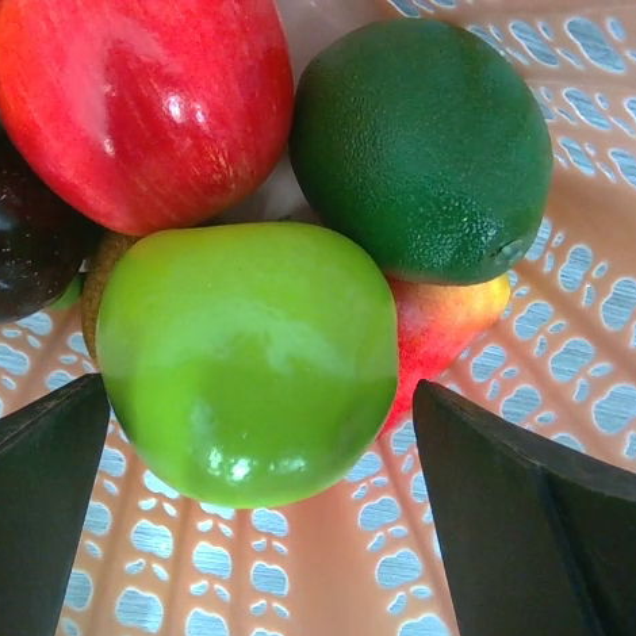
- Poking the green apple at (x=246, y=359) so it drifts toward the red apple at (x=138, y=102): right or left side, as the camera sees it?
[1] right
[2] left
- 1
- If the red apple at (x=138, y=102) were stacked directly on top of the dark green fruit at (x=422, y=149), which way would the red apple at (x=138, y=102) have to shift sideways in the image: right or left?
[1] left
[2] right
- 2
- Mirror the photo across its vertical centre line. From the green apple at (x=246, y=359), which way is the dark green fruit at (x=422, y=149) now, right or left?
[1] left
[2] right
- 1
